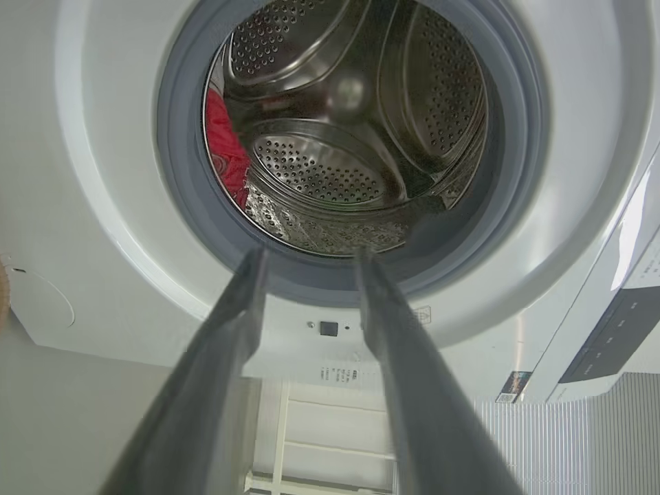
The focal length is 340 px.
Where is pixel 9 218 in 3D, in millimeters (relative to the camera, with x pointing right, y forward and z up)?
(-364, 361, 33)

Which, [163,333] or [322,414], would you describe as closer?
[163,333]

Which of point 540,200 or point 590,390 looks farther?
point 590,390

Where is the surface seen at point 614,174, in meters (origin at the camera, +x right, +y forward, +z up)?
(0.238, 0.282, 0.061)

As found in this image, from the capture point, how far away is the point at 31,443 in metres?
0.527

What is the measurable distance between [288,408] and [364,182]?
181.2 cm

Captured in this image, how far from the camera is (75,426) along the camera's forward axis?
24.58 inches

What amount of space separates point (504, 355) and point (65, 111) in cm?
52.4

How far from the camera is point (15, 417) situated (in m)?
0.498

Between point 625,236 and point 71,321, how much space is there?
2.149ft

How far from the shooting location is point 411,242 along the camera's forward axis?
423 mm

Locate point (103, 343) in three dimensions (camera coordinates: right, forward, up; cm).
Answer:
(-32.4, 47.2, -13.8)

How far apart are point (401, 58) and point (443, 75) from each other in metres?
0.081

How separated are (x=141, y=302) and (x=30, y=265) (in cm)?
14.7

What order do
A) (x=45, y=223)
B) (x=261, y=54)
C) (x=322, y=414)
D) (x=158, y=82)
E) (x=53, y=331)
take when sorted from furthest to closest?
(x=322, y=414)
(x=261, y=54)
(x=53, y=331)
(x=45, y=223)
(x=158, y=82)

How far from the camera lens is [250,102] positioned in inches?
26.03

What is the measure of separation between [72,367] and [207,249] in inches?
18.37

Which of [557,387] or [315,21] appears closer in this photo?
[557,387]

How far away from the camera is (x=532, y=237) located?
1.097 feet

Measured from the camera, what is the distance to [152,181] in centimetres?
34.0

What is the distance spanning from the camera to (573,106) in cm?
26.8

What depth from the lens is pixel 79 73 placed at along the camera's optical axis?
281mm

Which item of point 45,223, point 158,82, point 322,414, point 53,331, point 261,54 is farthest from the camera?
point 322,414
